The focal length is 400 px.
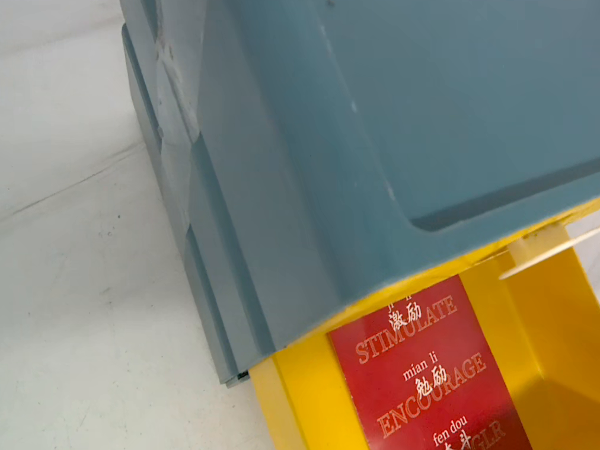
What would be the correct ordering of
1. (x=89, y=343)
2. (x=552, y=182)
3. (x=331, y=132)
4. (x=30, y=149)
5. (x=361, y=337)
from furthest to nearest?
(x=30, y=149) > (x=89, y=343) > (x=361, y=337) > (x=552, y=182) > (x=331, y=132)

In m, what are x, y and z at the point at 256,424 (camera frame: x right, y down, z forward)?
(-0.026, 0.121, 0.257)

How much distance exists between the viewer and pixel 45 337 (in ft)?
0.80

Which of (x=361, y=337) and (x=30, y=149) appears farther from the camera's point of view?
(x=30, y=149)

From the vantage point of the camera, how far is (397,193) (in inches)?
3.11

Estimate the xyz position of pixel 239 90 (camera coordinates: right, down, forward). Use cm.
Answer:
(-1.3, -2.8, 9.5)

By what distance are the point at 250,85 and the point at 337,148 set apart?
26mm

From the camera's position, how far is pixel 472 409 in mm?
217

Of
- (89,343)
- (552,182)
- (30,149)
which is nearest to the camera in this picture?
(552,182)

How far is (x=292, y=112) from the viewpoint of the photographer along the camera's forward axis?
0.260 feet

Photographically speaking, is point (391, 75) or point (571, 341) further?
point (571, 341)

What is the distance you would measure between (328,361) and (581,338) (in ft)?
0.50

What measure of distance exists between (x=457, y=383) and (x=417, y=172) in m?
0.18

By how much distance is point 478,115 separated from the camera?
3.75 inches

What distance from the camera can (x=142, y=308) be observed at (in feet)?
0.87

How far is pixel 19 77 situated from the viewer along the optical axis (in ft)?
0.97

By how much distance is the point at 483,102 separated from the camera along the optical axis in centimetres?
9.8

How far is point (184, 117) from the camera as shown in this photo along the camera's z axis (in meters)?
0.15

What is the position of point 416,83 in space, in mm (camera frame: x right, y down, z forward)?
(28, -31, 92)

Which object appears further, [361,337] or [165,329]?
[165,329]

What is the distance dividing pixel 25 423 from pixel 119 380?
4.5 cm

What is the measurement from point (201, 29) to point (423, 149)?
6.5 centimetres

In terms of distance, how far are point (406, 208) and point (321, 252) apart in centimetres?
1.9
